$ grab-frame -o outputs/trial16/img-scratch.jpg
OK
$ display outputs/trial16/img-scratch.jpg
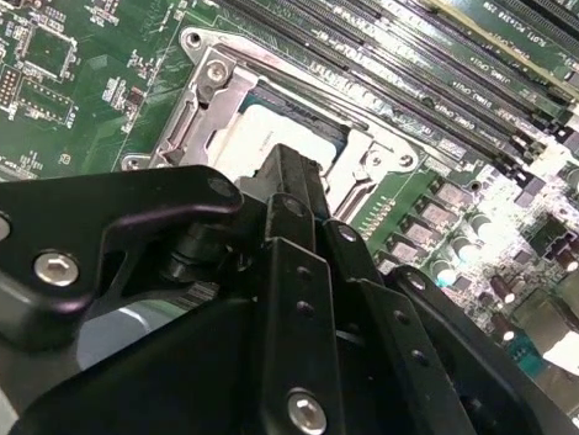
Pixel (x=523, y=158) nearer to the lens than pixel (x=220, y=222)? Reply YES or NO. NO.
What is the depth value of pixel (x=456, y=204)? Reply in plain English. Relative to the camera, pixel (x=456, y=204) sits at a depth of 21.0 cm.
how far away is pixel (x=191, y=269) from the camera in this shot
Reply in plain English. The camera depth at pixel (x=191, y=269) is 10.7 cm.
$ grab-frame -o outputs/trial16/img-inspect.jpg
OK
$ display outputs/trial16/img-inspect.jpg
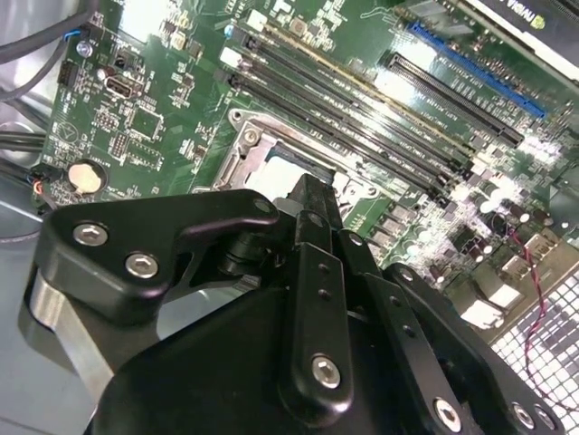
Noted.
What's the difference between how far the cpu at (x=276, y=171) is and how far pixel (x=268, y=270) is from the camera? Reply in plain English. Behind pixel (x=268, y=270), at a greater camera distance, sits the cpu at (x=276, y=171), by 10.3 cm.
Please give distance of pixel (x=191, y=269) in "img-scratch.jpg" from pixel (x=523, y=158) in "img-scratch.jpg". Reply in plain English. Straight-line distance, pixel (x=191, y=269) in "img-scratch.jpg" to pixel (x=523, y=158) in "img-scratch.jpg": 14.1 cm.
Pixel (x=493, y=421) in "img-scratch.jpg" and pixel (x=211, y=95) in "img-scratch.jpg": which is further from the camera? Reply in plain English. From the camera's viewpoint, the farther of pixel (x=493, y=421) in "img-scratch.jpg" and pixel (x=211, y=95) in "img-scratch.jpg" is pixel (x=211, y=95) in "img-scratch.jpg".
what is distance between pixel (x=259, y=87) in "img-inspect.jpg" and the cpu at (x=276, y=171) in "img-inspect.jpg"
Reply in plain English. Measured point to point, pixel (x=259, y=87) in "img-inspect.jpg" and the cpu at (x=276, y=171) in "img-inspect.jpg" are 4.9 cm apart.
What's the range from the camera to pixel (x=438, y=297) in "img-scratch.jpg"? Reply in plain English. The estimated depth of pixel (x=438, y=297) in "img-scratch.jpg" from the camera is 11.9 cm.
